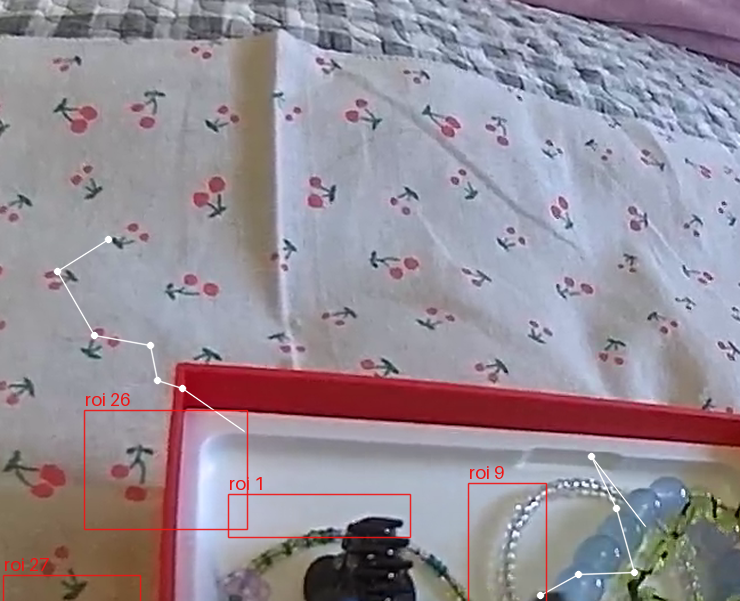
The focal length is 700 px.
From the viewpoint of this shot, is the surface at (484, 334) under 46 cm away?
yes

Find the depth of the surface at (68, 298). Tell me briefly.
Somewhere near 21.6 cm.

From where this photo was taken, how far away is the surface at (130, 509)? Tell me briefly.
About 17.9 cm from the camera.

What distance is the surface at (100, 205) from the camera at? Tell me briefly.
24.7 cm from the camera.

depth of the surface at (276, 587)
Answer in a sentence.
I'd say 14.0 cm.

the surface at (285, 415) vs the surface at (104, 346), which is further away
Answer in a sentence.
The surface at (104, 346) sits farther back.

